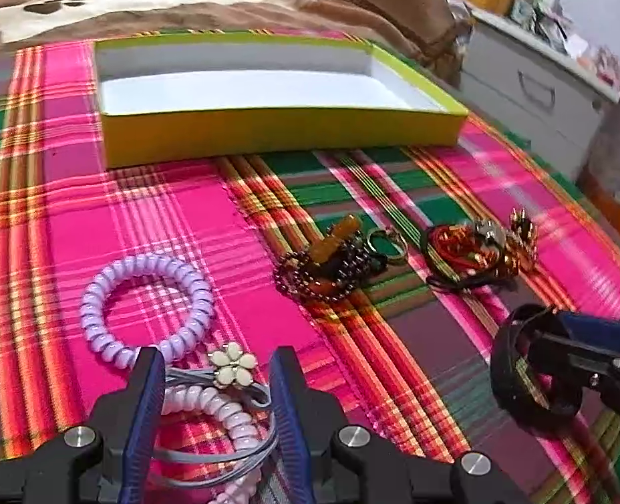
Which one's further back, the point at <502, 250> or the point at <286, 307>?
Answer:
The point at <502, 250>.
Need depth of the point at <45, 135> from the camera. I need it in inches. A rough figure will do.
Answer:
Roughly 9 inches.
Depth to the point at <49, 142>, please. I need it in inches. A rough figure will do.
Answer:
Roughly 8 inches.
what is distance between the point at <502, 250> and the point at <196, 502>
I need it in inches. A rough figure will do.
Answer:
Roughly 8 inches.
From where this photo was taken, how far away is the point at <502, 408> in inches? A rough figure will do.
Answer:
Roughly 6 inches.
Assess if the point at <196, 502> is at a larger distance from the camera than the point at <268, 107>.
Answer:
No.
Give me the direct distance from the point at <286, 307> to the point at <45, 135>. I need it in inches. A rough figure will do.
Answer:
Roughly 8 inches.
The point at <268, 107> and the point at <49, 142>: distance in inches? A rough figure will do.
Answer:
Roughly 6 inches.
